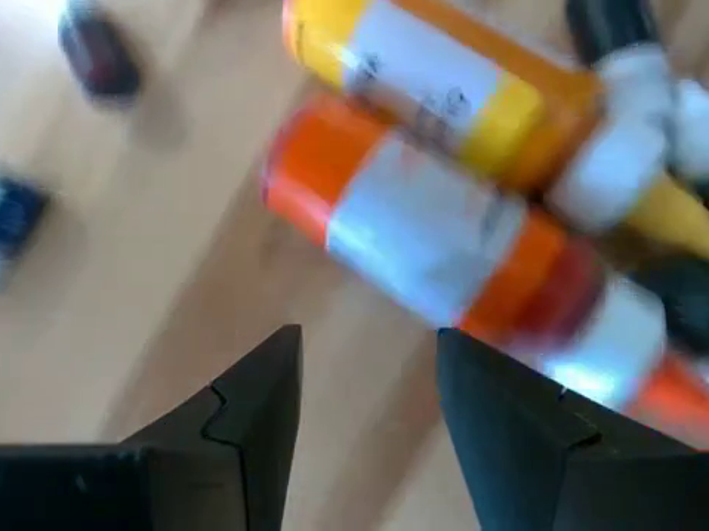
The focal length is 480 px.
When the surface at column 475, row 172 and the surface at column 151, row 335 are compared by distance to the camera, the closer is the surface at column 475, row 172.
As for the surface at column 49, row 77 and the surface at column 659, row 215, the farther away is the surface at column 49, row 77.
Of the surface at column 316, row 295 and the surface at column 478, row 172, the one with the larger depth is the surface at column 316, row 295.
The surface at column 546, row 332 has a depth from the camera of 10.4 cm.
In the real scene, the surface at column 475, row 172 and the surface at column 49, row 77 are separated by 15.0 cm, point to point.
